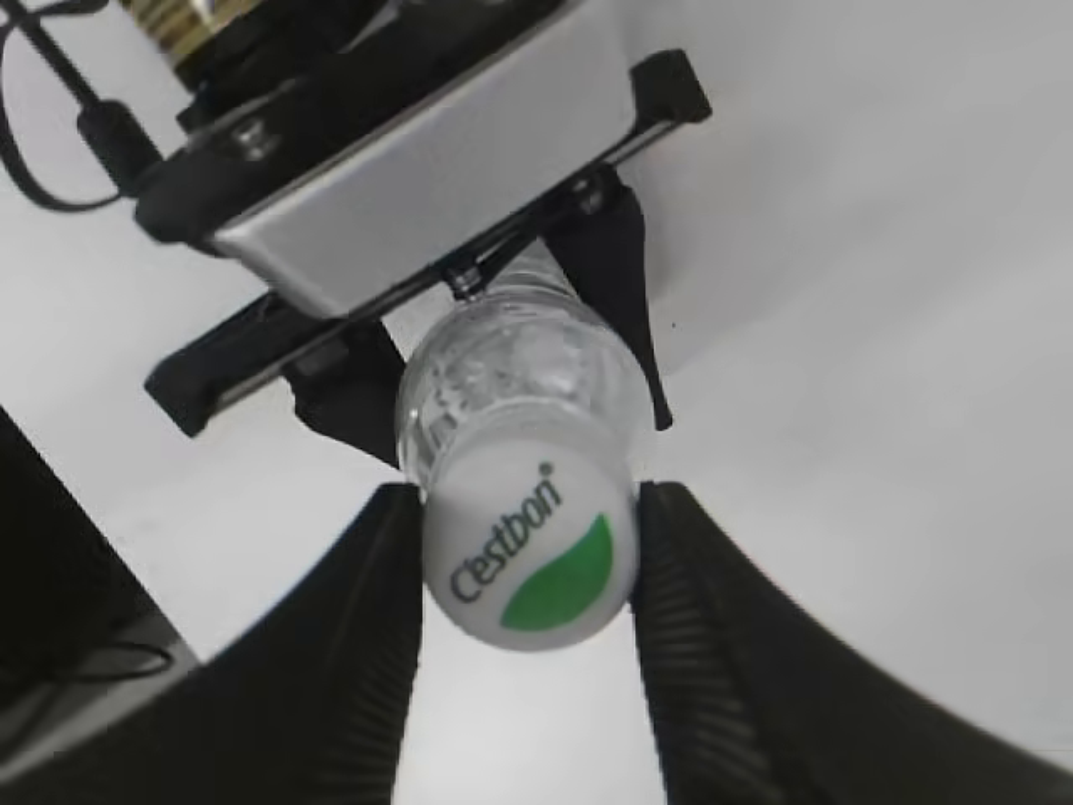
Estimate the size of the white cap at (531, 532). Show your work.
Physical size ≈ 3.1 cm
Edges: (531, 421), (531, 649)
Apparent size = 649 - 421 = 228 px
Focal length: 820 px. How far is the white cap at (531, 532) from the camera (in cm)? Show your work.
Depth = focal length * physical size / apparent size = 820 * 3.1 / 228 = 11.1 cm
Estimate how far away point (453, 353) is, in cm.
17.3
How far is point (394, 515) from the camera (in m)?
0.104
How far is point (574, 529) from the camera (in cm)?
10.9
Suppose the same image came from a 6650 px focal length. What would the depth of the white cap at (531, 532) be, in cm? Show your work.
Depth = focal length * physical size / apparent size = 6650 * 3.1 / 228 = 90.4 cm
